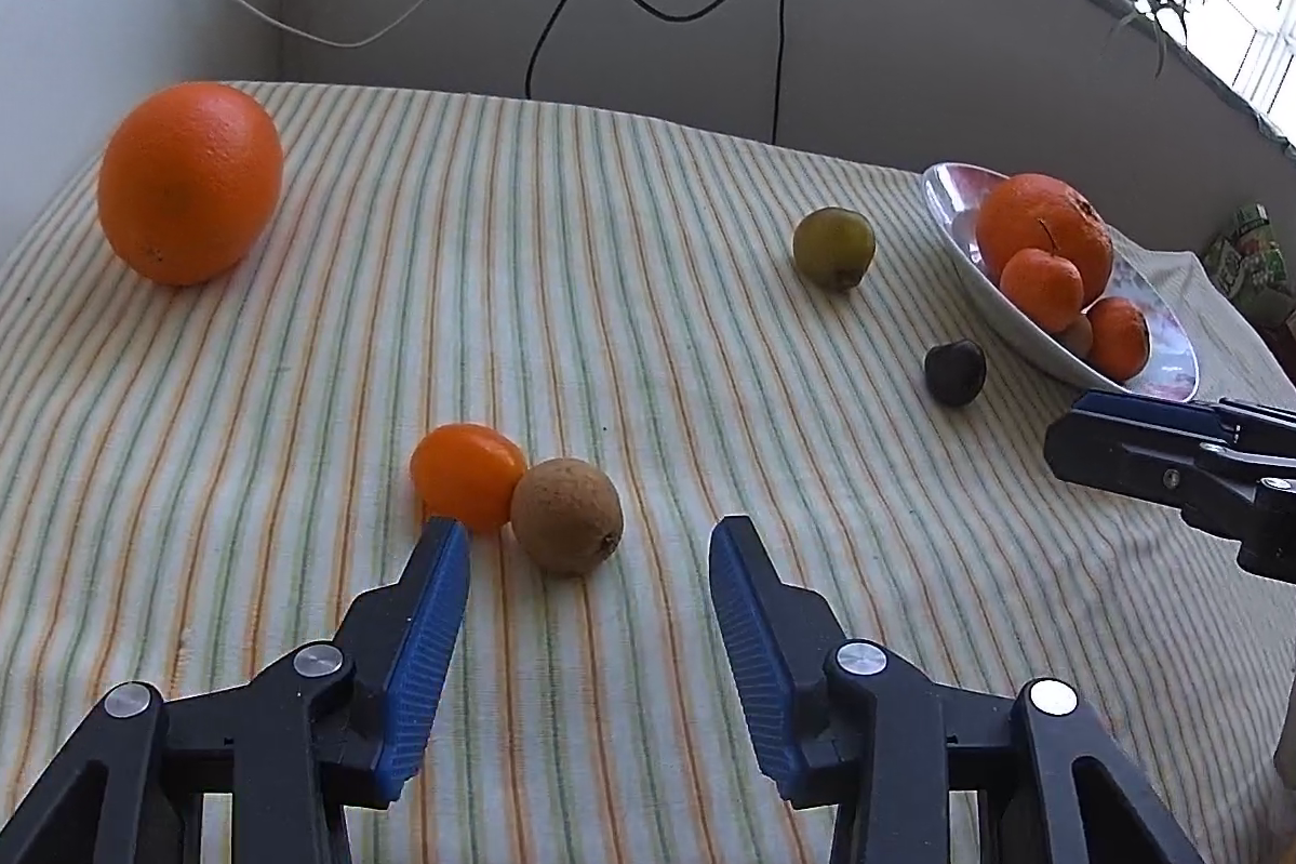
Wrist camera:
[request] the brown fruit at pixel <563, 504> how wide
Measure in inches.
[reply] The brown fruit at pixel <563, 504>: about 1.0 inches.
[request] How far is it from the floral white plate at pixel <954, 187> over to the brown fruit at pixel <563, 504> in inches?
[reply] Close to 11.2 inches.
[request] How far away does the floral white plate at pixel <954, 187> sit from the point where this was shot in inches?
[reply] It's about 11.9 inches away.
